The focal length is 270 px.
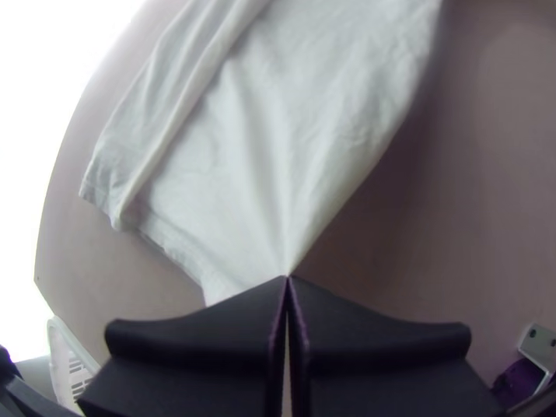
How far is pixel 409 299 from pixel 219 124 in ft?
0.709

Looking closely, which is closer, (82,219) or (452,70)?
(452,70)

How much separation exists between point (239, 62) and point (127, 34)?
0.263m

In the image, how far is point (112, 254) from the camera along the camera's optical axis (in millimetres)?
263

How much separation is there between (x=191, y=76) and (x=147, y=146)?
0.285 feet

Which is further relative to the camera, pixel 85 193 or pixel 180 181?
pixel 85 193

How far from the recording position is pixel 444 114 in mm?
180

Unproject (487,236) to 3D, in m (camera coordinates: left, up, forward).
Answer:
(-0.163, -0.021, 0.161)

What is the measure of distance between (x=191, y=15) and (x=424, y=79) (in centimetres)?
27.6

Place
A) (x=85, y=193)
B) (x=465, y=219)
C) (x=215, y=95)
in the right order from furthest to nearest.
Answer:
(x=85, y=193)
(x=215, y=95)
(x=465, y=219)

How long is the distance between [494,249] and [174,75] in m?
0.350

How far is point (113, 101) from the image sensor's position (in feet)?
0.963

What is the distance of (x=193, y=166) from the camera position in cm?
23.8

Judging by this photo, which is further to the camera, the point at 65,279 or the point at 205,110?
the point at 65,279

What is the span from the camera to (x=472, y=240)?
0.542 feet

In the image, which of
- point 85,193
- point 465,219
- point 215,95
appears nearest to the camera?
point 465,219

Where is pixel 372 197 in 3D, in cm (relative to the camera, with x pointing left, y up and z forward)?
(-7.1, 0.8, 19.2)

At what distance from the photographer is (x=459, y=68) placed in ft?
0.583

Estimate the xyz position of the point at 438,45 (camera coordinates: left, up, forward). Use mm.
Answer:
(-149, 155, 185)

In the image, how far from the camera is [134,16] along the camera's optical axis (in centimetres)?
32.0

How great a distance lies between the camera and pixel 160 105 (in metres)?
0.258

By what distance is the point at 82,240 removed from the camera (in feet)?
0.936

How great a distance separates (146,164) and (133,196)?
37mm
